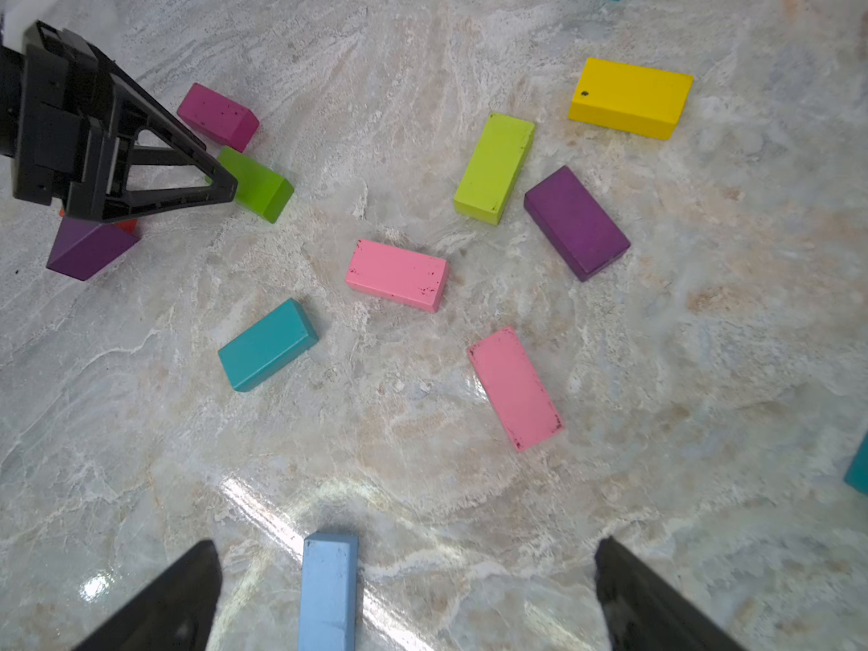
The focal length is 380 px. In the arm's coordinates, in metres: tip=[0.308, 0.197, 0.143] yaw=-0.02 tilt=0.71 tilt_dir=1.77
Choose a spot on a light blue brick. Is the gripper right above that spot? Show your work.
Light blue brick: pixel (328, 601)
Going straight down, the gripper lands at: (457, 490)
Offset right in the image ≈ -0.070 m
Offset up in the image ≈ -0.054 m
Image right, in the arm's axes = (cos(yaw), sin(yaw)) = (cos(-0.02), sin(-0.02)) = (1.000, -0.020)
Image up, in the arm's axes = (-sin(yaw), cos(yaw)) = (0.020, 1.000)
Move = offset right × image right + offset up × image up = -0.070 × (1.000, -0.020) + (-0.054) × (0.020, 1.000) = (-0.071, -0.053) m
Target = tip + move = (0.308, 0.197) + (-0.071, -0.053) = (0.237, 0.144) m
Length of the move = √((-0.071)² + (-0.053)²) = 0.089 m
Lined up (within 0.02 m)? 0.089 ≥ 0.02, so no
